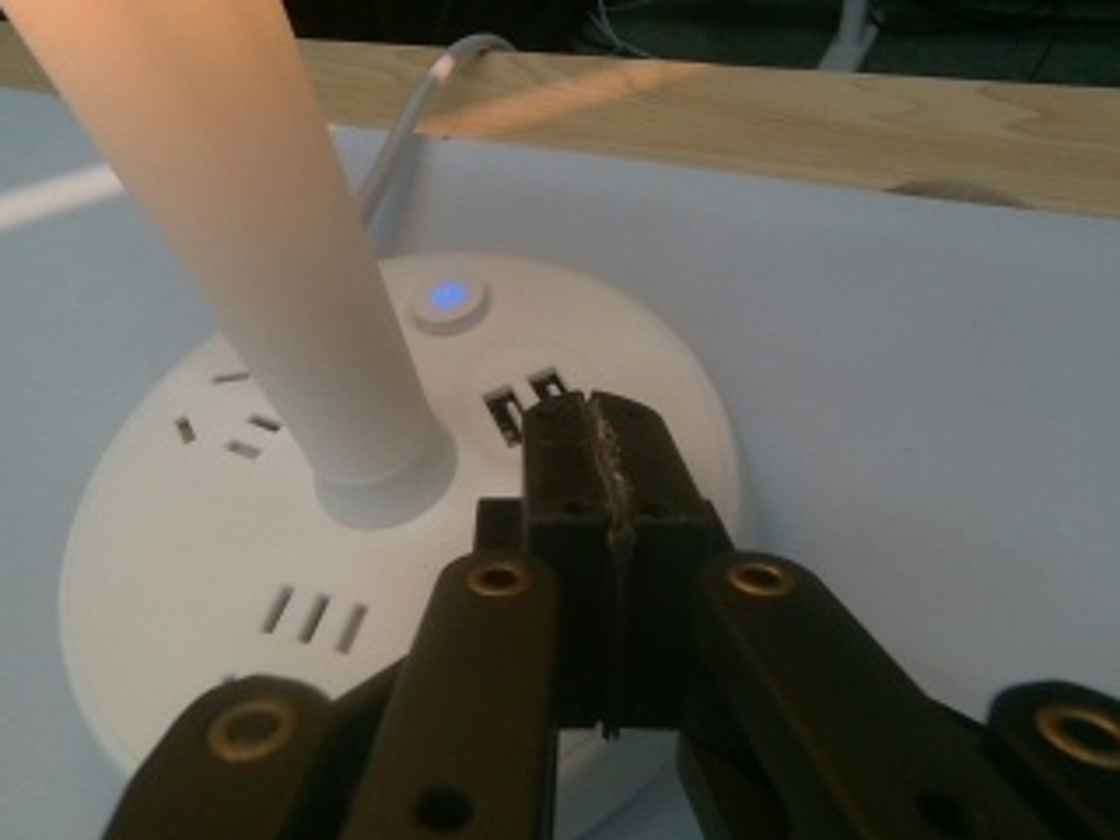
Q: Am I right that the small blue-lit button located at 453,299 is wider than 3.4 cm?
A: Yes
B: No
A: B
